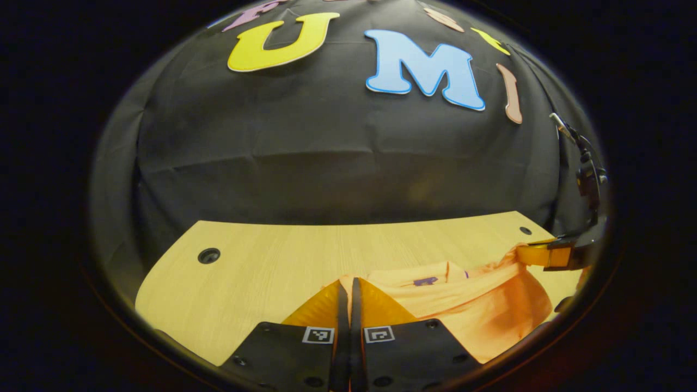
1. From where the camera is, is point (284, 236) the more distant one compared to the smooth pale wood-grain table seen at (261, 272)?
Yes
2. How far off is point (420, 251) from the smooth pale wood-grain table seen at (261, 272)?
Roughly 29.9 centimeters.
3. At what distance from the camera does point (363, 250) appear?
The depth is 32.1 centimeters.
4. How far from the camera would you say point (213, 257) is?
Close to 25.5 centimeters.
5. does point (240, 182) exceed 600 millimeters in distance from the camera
No
